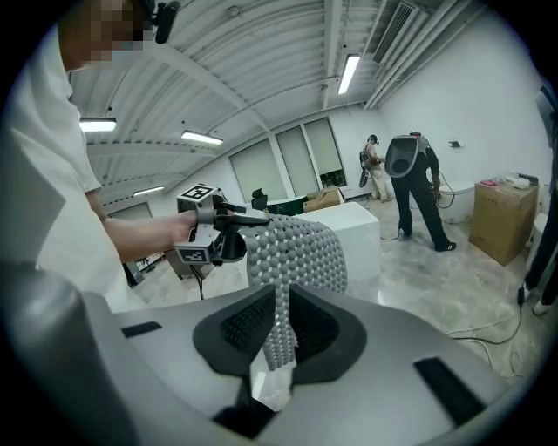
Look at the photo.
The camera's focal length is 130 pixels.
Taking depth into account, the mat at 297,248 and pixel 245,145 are 448cm apart.
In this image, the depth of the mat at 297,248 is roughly 29cm.
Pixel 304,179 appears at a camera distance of 388cm.
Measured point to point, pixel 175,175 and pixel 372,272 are 597cm apart.
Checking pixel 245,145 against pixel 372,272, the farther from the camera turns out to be pixel 245,145.
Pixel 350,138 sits 307cm from the camera.
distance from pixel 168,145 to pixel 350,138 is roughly 456cm
